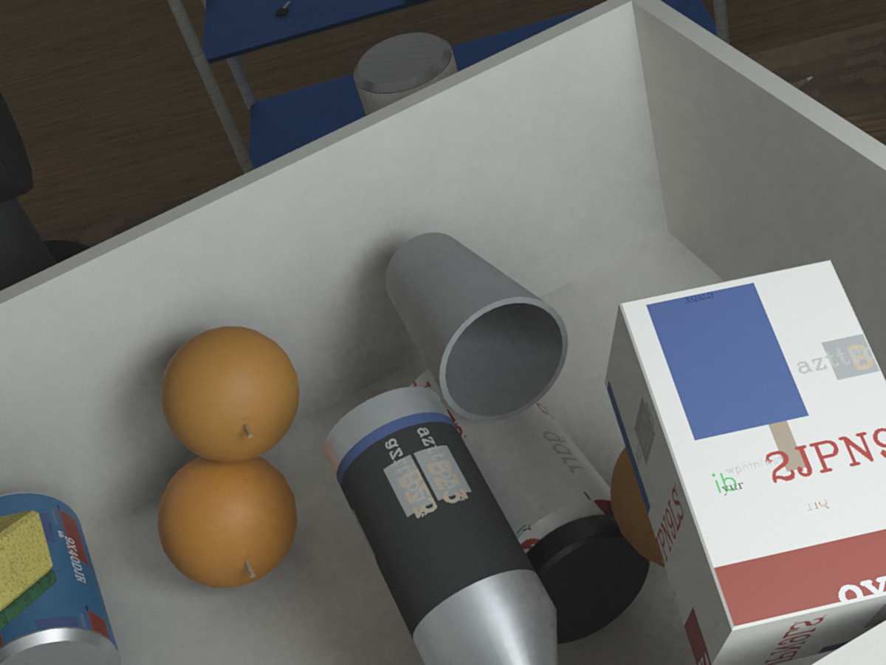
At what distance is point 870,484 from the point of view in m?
0.394

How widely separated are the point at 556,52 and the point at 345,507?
27.8 centimetres

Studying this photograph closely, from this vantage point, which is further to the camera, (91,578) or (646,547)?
(91,578)

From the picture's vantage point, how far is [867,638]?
37.3 cm

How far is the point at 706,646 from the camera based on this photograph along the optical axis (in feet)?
1.337

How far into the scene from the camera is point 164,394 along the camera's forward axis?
2.004 feet

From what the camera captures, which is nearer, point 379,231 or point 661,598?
point 661,598

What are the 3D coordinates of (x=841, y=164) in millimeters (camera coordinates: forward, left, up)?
(553, -180, 76)

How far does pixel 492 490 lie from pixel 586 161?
0.240 metres

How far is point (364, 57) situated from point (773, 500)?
0.494 metres

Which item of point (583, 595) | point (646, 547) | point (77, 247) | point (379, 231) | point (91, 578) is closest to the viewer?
point (646, 547)

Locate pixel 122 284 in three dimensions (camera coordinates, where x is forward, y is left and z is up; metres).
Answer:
(0.637, 0.167, 0.025)

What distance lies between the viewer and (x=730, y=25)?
7.315ft

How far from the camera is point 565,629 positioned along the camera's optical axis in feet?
1.873

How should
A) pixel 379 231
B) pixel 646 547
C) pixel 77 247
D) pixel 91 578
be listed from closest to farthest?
1. pixel 646 547
2. pixel 91 578
3. pixel 379 231
4. pixel 77 247

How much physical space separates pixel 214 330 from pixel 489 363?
141 mm

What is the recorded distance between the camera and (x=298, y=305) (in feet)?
2.275

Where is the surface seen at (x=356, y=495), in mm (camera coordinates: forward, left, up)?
(539, 38, -72)

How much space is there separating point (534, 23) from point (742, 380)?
2.089 meters

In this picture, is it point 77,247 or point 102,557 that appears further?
point 77,247

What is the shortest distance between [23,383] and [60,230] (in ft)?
1.165

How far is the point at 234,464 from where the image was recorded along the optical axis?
0.633m

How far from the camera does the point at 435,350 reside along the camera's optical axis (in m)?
0.575
